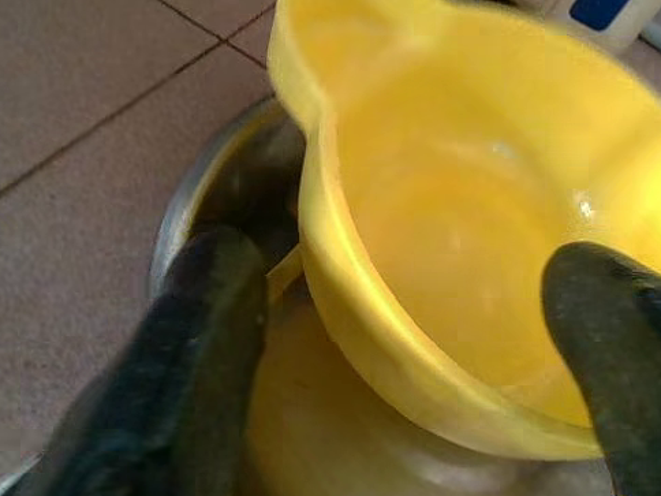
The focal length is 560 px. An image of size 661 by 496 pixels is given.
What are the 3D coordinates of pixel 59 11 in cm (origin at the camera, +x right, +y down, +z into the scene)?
(-9.1, -8.0, 18.9)

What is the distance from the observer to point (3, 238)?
0.142m

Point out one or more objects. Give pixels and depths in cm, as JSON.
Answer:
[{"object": "metal dish", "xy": [186, 217], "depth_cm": 12.8}]

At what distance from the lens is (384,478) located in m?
0.136

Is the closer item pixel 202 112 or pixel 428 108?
pixel 428 108

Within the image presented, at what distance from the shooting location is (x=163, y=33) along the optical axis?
19.8 centimetres

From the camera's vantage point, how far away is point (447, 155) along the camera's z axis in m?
0.171

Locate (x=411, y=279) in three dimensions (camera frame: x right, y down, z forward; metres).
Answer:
(0.024, 0.009, 0.160)

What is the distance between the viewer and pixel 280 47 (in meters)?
0.116

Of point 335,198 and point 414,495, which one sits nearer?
point 335,198

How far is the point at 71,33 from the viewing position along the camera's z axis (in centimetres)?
18.6

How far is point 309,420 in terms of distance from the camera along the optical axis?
0.138m

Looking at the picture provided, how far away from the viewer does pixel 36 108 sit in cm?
16.6

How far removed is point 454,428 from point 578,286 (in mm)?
37

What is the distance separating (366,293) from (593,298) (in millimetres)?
37

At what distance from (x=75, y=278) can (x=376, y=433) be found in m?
0.085

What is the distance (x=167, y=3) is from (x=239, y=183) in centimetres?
10.3

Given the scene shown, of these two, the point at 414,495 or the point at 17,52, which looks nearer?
the point at 414,495
